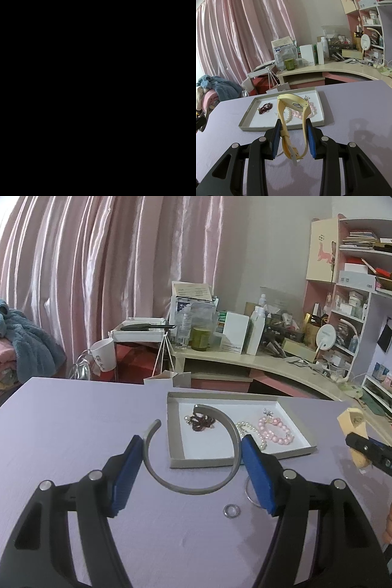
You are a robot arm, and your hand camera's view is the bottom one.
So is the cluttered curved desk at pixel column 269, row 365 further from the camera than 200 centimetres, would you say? nope
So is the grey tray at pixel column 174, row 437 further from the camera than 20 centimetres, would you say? yep
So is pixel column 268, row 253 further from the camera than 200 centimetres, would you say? nope
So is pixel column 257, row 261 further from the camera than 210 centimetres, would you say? nope
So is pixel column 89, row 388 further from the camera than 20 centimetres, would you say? yep
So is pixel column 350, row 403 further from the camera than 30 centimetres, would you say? yep
